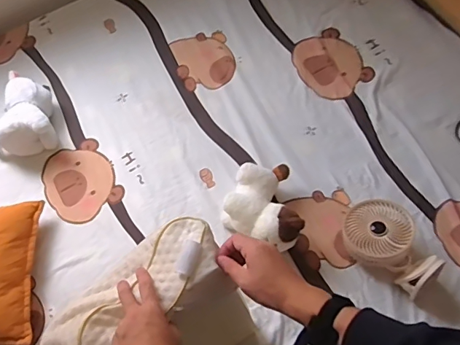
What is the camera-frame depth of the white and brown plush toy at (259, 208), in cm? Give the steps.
Edge pixels: (226, 194), (303, 228)
True size across the view ≈ 20.2 cm
Size in pixels = √((303 − 226)² + (228 − 194)²) = 84 px
Focal length ≈ 440 px
Depth = focal length × true size ÷ size in pixels = 440 × 20.2 ÷ 84 = 105.8 cm
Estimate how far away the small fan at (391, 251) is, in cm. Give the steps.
Edge pixels: (350, 207), (430, 278)
True size across the view ≈ 24.3 cm
Size in pixels = √((430 − 350)² + (278 − 207)²) = 107 px
Depth = focal length × true size ÷ size in pixels = 440 × 24.3 ÷ 107 = 99.9 cm
